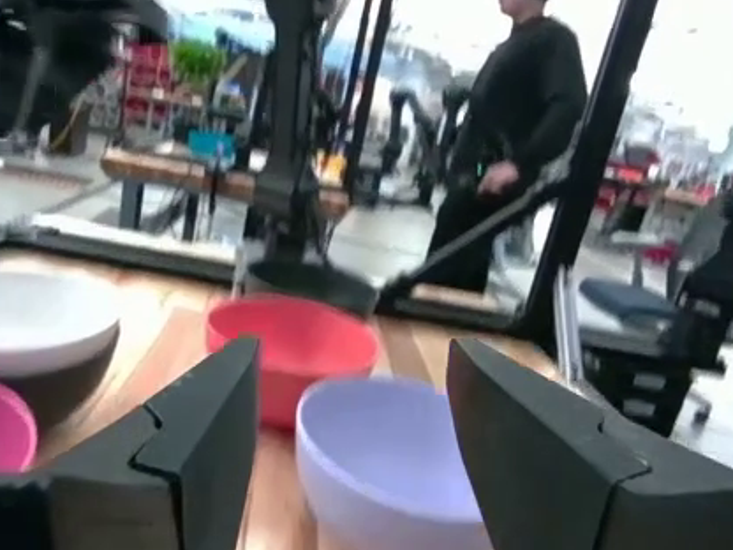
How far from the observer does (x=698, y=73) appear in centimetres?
416.8

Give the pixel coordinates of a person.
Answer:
(503, 103)

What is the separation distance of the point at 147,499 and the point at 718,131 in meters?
4.915

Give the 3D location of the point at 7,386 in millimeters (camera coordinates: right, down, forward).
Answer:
(-217, 68, 326)

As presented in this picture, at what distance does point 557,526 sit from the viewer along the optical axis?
0.071 metres

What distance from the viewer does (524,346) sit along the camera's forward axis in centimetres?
80.7

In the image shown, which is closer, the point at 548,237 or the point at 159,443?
the point at 159,443

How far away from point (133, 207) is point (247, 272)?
136.3cm

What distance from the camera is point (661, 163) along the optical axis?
14.291 feet

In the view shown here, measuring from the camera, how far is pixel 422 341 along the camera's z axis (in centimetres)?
74.4

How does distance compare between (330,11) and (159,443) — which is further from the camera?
(330,11)

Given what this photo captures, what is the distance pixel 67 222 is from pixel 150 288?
25.2cm

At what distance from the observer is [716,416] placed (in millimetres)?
3120

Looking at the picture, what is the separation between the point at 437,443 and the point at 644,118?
4528 millimetres

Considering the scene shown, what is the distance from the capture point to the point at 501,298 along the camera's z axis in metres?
0.913

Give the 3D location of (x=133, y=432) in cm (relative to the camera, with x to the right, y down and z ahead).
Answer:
(-2.8, 1.9, 6.6)

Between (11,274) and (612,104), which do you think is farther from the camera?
(612,104)

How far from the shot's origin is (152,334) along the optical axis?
576 mm
